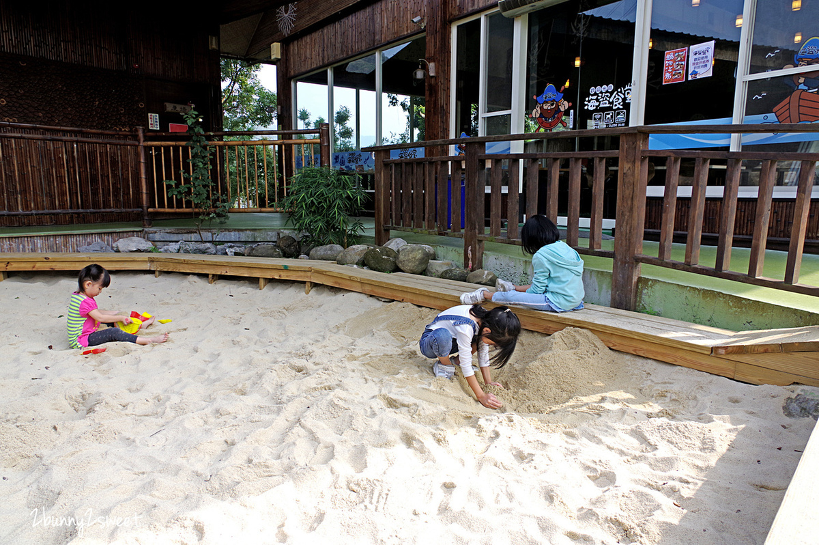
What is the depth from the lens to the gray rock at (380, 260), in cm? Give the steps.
Edge pixels: (363, 259), (396, 259)
Real span parallel to the image plane ≈ 34.0 cm
Span in pixels = 396 - 363 = 33 px
Focal length ≈ 510 px
Distance from the camera = focal length · real span / span in pixels = 510 · 34.0 / 33 = 525.5 cm
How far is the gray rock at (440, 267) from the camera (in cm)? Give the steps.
Edge pixels: (427, 266), (456, 267)
Real span parallel to the image plane ≈ 29.9 cm
Span in pixels = √((456 - 427)² + (267 - 266)²) = 29 px
Distance from the camera = focal length · real span / span in pixels = 510 · 29.9 / 29 = 525.8 cm
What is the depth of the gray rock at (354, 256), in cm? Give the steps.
Edge pixels: (337, 263), (368, 246)
Real span parallel to the image plane ≈ 40.3 cm
Span in pixels = √((368 - 337)² + (263 - 246)²) = 35 px
Distance from the camera = focal length · real span / span in pixels = 510 · 40.3 / 35 = 587.2 cm
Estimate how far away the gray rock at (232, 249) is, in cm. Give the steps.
Edge pixels: (216, 248), (244, 250)
Real span parallel to the image plane ≈ 39.1 cm
Span in pixels = √((244 - 216)² + (250 - 248)²) = 28 px
Distance from the camera = focal length · real span / span in pixels = 510 · 39.1 / 28 = 712.2 cm
